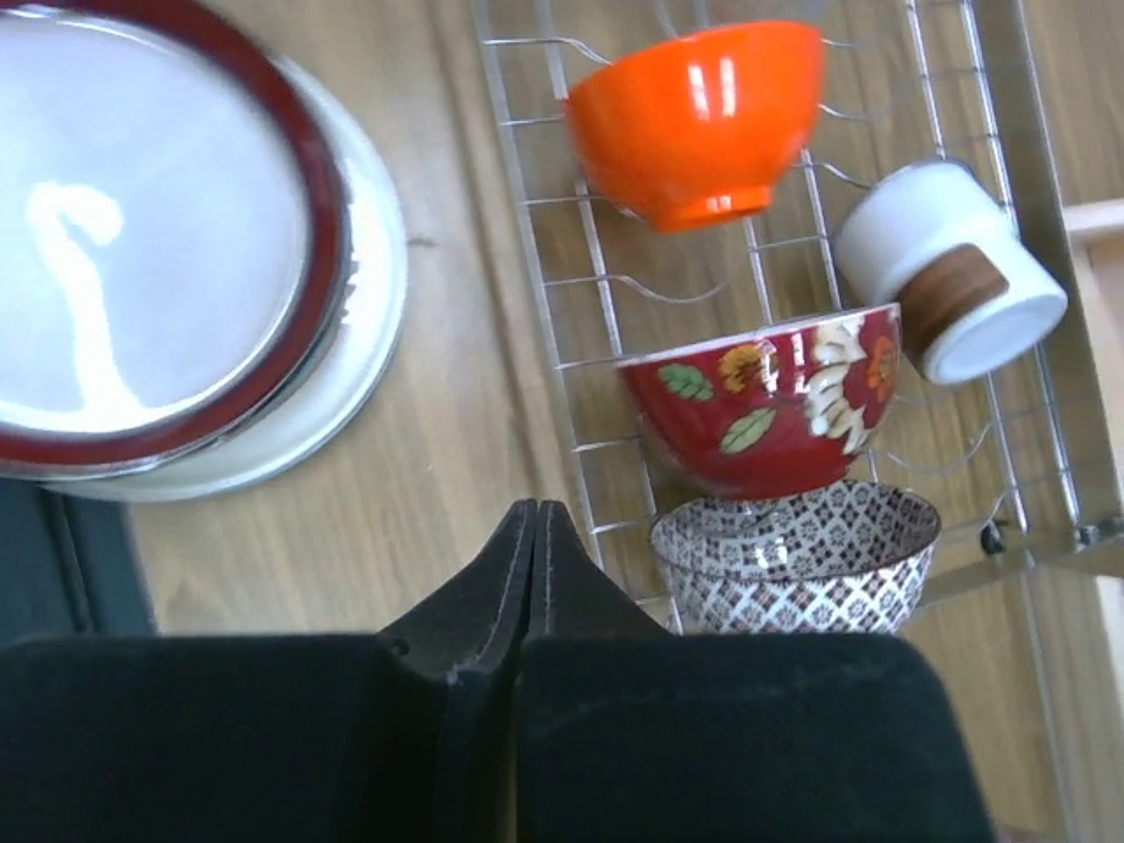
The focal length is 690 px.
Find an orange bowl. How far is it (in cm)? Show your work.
Pixel: (689, 130)
Edge pixels: (582, 163), (819, 96)
Span in pixels = √((819 − 582)² + (163 − 96)²) = 246 px
True span ≈ 9.7 cm
Depth = focal length × true span / span in pixels = 690 × 9.7 / 246 = 27.2 cm
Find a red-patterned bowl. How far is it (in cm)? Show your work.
Pixel: (766, 413)
Edge pixels: (659, 439), (893, 383)
Span in pixels = √((893 − 659)² + (439 − 383)²) = 241 px
True span ≈ 8.8 cm
Depth = focal length × true span / span in pixels = 690 × 8.8 / 241 = 25.2 cm
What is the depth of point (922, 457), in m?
0.415
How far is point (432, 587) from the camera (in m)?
0.347
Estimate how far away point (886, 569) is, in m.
0.238
